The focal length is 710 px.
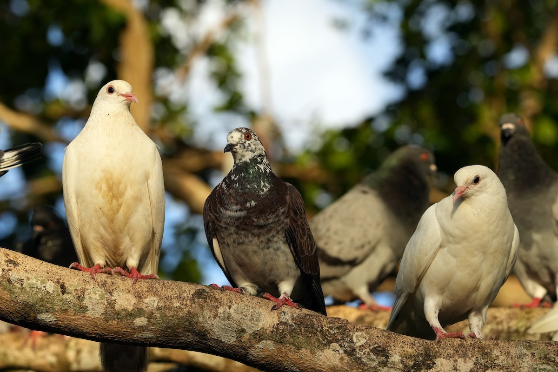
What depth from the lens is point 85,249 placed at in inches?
253

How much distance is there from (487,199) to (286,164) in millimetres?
7356

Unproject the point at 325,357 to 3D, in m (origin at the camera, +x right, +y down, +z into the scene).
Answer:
(0.32, 1.16, 4.80)

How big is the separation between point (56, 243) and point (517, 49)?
898 cm

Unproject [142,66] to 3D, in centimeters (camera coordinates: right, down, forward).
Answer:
(-225, -196, 1161)

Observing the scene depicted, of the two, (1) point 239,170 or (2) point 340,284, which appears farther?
(2) point 340,284

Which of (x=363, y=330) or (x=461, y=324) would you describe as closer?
(x=363, y=330)

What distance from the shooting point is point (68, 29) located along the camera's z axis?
12.5 meters

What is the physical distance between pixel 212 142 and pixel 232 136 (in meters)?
6.99

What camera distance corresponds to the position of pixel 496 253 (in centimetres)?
570

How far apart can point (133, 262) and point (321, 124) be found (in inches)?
289

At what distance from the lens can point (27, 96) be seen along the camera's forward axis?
14227 millimetres

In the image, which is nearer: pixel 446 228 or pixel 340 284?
pixel 446 228

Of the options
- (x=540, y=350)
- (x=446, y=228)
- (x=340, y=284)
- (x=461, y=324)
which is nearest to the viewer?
(x=540, y=350)

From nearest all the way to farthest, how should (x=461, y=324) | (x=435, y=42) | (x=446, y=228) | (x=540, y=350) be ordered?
(x=540, y=350) < (x=446, y=228) < (x=461, y=324) < (x=435, y=42)

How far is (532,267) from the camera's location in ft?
27.9

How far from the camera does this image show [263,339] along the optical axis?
4891 mm

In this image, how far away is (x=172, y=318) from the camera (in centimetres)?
491

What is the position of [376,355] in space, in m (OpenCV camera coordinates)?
(0.66, 1.14, 4.76)

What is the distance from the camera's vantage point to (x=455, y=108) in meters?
12.5

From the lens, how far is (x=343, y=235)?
928cm

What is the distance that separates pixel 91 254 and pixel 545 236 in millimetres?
5182

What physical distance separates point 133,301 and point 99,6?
783 cm
